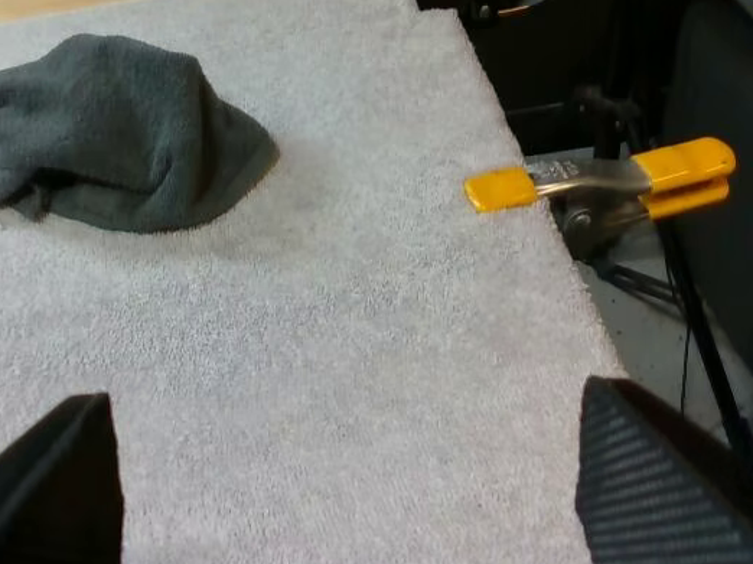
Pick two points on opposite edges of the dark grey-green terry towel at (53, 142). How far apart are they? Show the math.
True size ≈ 9.6 cm
Endpoints: (53, 212), (54, 49)
Size in the image = √((54 - 53)² + (212 - 49)²) = 163 px
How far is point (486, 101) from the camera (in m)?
0.50
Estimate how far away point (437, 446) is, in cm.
35.7
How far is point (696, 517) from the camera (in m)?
0.09
